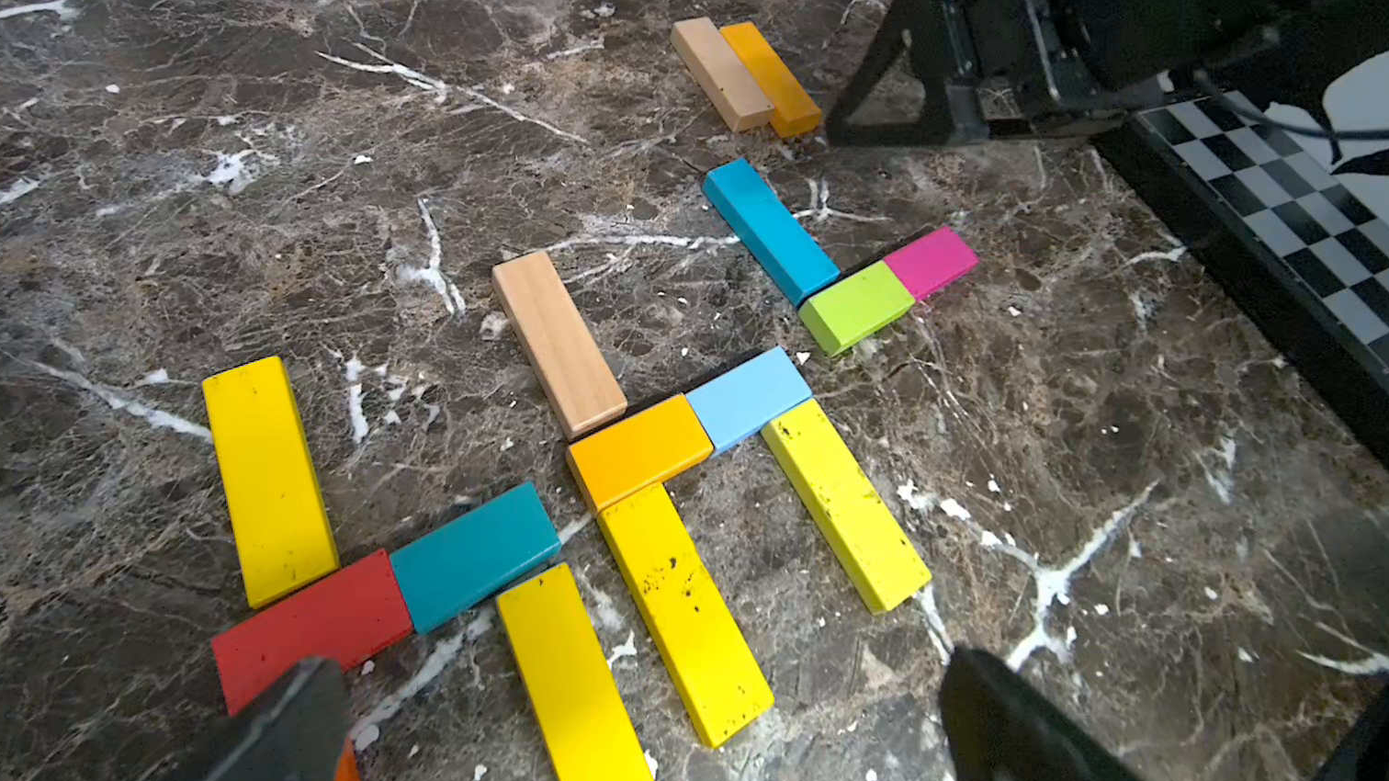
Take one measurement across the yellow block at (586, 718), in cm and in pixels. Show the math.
Actual span ~ 3.0 cm
Edge pixels: (543, 735), (623, 705)
Apparent span = sqrt((623 - 543)**2 + (735 - 705)**2) = 85 px
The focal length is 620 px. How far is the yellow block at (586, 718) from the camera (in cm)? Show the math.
Depth = focal length * actual span / apparent span = 620 * 3.0 / 85 = 21.9 cm
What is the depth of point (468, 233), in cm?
32.8
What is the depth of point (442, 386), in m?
0.285
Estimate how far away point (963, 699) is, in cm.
9.0
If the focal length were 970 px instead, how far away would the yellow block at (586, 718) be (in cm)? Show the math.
Depth = focal length * actual span / apparent span = 970 * 3.0 / 85 = 34.2 cm
